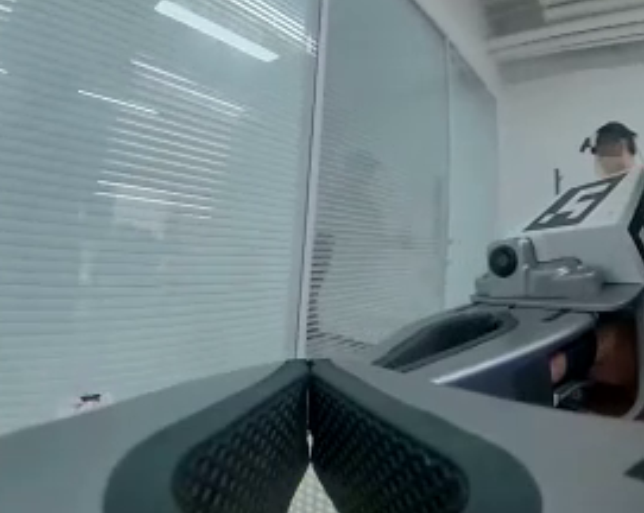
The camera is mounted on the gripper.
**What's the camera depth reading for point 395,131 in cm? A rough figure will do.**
~128 cm.

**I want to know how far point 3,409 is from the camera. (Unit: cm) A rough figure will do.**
~49 cm.

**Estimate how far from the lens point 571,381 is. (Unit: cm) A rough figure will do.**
~14 cm.

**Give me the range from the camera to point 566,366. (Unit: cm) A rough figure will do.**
~13 cm.

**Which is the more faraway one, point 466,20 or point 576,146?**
Point 576,146.

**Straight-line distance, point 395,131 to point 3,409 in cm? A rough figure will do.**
~138 cm.

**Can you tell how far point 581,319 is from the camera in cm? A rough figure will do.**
~13 cm.

